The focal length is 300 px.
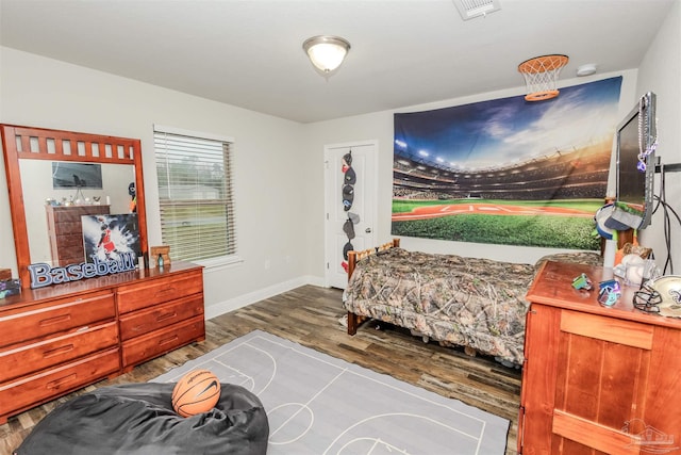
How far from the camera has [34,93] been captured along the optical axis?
240 centimetres

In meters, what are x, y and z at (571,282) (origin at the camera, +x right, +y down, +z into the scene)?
(1.17, 0.28, 1.54)

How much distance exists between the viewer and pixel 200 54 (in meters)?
2.39

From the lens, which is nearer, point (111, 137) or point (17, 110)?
point (17, 110)

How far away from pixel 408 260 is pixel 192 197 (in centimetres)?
258

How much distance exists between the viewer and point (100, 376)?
7.88 ft

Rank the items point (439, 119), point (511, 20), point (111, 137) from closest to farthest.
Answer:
1. point (511, 20)
2. point (111, 137)
3. point (439, 119)

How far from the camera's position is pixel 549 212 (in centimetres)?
313

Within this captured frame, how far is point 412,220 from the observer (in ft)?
13.0

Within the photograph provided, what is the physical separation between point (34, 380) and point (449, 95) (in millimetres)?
4419

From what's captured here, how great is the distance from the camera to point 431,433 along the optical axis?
6.27 feet

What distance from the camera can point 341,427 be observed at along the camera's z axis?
6.43 feet

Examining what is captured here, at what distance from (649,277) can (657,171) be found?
0.47 m

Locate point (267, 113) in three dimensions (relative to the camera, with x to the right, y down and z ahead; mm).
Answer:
(-1014, -1583, 4234)

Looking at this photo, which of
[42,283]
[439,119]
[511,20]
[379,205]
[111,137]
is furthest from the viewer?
[379,205]

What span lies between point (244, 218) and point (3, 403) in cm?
261

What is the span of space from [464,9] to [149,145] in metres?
3.03

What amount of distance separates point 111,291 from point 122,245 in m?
0.58

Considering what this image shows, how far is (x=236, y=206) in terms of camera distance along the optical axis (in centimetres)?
398

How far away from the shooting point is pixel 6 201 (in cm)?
230

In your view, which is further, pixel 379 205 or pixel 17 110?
pixel 379 205

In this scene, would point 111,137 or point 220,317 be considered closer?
point 111,137

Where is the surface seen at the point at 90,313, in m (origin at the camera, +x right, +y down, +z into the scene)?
(-1.91, 0.66, 2.33)
